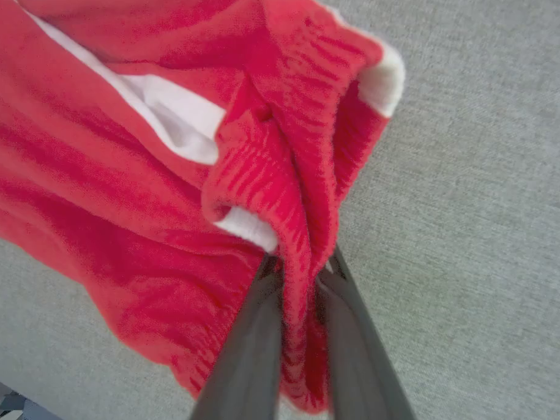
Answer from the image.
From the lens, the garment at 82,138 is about 0.135 metres away.
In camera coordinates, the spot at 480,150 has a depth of 0.110 metres.
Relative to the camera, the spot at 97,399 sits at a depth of 0.170 metres.
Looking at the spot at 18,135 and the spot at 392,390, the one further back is the spot at 18,135.
